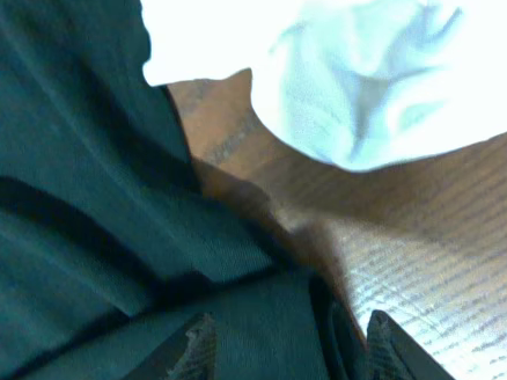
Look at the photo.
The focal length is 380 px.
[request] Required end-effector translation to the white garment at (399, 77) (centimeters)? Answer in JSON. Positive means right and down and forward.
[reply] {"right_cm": 3, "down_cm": -6, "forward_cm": 6}
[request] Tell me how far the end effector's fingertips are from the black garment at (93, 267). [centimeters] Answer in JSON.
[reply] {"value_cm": 12}
